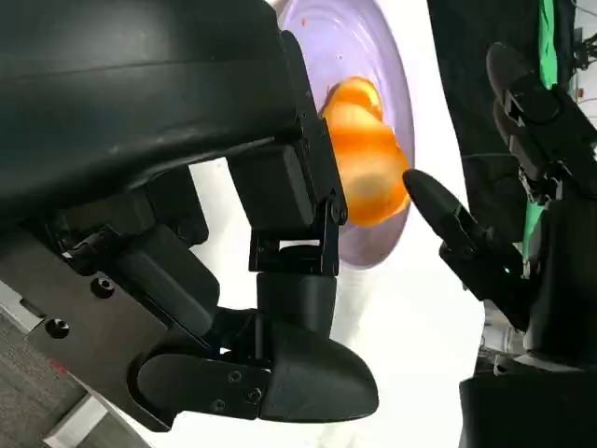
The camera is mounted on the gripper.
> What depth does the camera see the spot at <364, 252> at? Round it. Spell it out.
eleven inches
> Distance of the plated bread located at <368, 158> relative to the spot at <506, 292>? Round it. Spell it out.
four inches
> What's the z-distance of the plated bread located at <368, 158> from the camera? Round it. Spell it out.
nine inches
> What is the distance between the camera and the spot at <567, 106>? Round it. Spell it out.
seven inches
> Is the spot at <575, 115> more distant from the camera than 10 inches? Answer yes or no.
no
